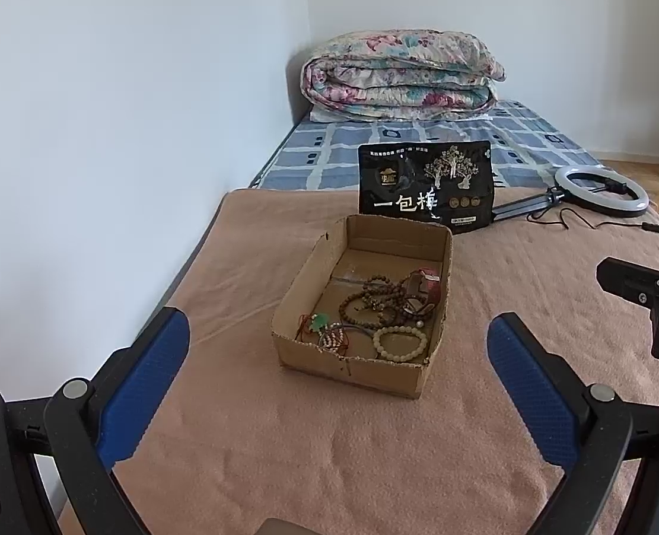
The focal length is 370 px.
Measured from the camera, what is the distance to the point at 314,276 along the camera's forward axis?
0.477 meters

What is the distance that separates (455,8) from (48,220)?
1.729 m

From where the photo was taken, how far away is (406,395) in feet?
1.169

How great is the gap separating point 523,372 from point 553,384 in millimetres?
14

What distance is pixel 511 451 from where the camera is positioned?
29.0cm

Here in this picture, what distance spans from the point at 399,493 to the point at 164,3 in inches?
27.20

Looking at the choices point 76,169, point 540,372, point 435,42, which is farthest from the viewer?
point 435,42

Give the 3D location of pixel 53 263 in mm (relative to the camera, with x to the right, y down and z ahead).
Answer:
(-287, 8, 303)

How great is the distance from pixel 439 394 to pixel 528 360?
29.7cm

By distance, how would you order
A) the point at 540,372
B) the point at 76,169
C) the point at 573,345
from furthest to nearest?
1. the point at 573,345
2. the point at 76,169
3. the point at 540,372

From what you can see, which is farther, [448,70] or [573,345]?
[448,70]

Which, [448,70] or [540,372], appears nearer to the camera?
[540,372]

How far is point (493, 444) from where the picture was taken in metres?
0.302

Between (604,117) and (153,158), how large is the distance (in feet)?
6.957

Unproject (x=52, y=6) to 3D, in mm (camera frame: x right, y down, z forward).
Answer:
(-291, -249, 218)

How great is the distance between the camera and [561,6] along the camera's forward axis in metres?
1.161

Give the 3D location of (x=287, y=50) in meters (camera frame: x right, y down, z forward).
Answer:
(-0.151, -0.749, 1.105)

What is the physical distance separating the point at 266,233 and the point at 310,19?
4.320 ft

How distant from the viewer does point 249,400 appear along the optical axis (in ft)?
1.216

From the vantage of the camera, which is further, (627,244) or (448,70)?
(448,70)

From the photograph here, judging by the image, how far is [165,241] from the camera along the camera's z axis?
0.524 meters

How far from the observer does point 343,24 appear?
1.400 m

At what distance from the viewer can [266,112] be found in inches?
37.43
